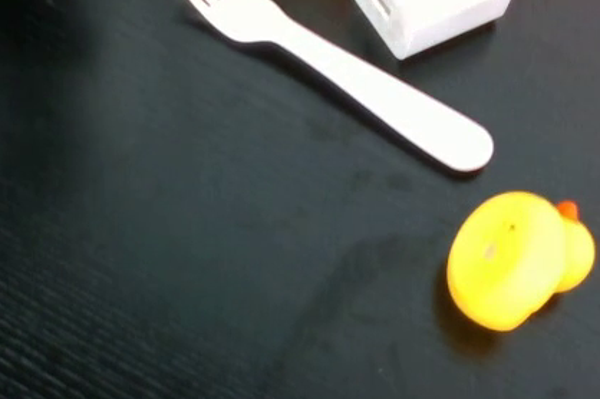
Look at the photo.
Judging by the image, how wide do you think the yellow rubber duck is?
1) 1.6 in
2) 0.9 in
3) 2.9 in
1)
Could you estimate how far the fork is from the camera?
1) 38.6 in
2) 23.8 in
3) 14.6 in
3)
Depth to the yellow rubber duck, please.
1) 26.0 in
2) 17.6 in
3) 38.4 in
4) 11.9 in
4)
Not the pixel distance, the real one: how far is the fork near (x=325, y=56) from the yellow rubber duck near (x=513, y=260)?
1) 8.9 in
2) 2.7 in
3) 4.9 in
3)
